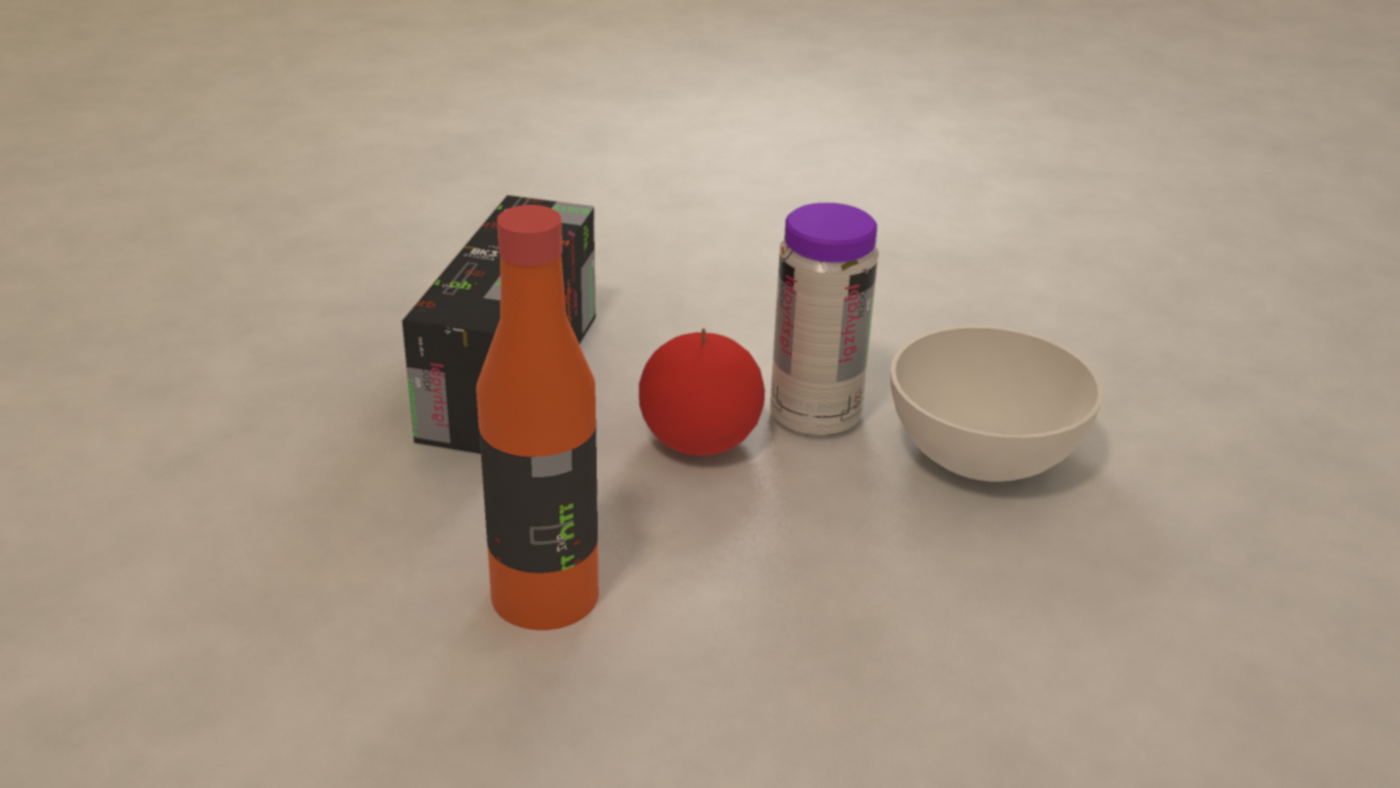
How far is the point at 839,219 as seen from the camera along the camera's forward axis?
2.926 feet

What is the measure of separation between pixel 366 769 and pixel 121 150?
31.63 inches

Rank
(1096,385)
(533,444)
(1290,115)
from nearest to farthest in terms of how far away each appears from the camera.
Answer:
(533,444) < (1096,385) < (1290,115)

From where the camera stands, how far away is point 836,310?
88.9cm

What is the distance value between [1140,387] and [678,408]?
0.343m

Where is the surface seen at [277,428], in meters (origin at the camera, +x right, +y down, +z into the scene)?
(-0.273, 0.022, 0.939)

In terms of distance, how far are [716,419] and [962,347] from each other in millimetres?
187

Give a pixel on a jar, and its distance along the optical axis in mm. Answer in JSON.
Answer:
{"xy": [823, 318], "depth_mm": 892}

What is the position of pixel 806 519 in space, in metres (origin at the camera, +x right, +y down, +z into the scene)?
(0.064, 0.075, 0.872)

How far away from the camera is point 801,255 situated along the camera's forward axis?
0.881 meters

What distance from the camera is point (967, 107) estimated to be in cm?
143.7

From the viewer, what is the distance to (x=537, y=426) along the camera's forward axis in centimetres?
71.2

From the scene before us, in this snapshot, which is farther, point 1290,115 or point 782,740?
point 1290,115

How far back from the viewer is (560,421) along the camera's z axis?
2.345ft

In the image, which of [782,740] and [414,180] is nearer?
[782,740]

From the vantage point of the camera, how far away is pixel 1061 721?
2.420 ft

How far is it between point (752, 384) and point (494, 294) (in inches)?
6.72

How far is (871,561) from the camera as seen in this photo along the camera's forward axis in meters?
0.841
